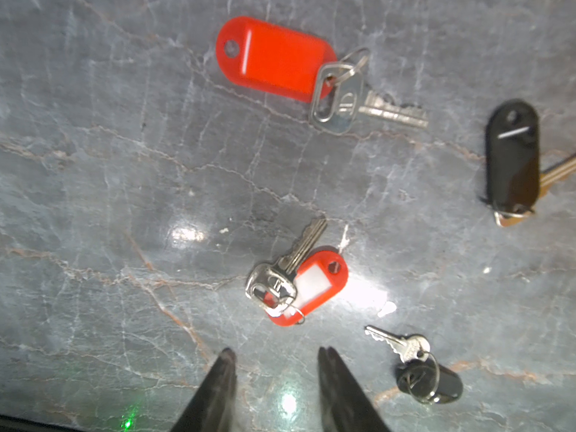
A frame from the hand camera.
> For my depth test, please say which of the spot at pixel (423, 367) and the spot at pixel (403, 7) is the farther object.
Probably the spot at pixel (423, 367).
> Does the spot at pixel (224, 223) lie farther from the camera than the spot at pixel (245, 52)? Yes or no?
Yes
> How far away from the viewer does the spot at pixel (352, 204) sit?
I'd say 12.1 cm.
